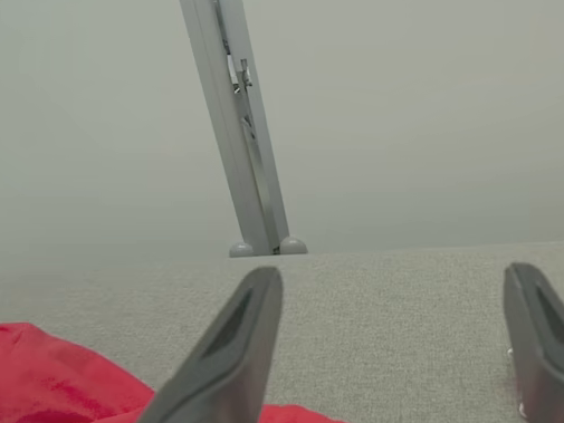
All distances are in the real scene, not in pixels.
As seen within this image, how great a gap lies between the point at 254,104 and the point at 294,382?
1.646 ft

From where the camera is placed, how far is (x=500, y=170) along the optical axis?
0.705 m

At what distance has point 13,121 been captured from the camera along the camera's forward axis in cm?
87.2

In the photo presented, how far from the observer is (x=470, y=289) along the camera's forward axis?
40.2 centimetres

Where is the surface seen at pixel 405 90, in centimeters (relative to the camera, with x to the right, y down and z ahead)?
(16.2, -15.9, 70.6)

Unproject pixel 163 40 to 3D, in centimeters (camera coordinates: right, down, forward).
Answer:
(-15.0, -22.4, 76.9)

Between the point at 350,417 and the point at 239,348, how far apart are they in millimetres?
237

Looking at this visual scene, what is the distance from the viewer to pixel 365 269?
0.474m

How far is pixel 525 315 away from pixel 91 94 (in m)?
0.813

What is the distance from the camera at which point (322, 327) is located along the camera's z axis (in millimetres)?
395

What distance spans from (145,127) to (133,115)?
0.074 ft

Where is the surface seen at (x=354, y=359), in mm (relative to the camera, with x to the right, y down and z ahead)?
(47, 96, 350)

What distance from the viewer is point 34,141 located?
0.876 m

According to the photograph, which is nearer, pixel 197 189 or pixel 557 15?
pixel 557 15

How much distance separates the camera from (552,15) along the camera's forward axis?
0.620 m

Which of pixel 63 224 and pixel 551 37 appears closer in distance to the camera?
pixel 551 37

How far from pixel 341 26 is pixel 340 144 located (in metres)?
0.153

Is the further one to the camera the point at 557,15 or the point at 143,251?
the point at 143,251

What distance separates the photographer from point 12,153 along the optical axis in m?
0.893

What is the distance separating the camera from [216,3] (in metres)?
0.746

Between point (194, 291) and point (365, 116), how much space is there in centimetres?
36.0
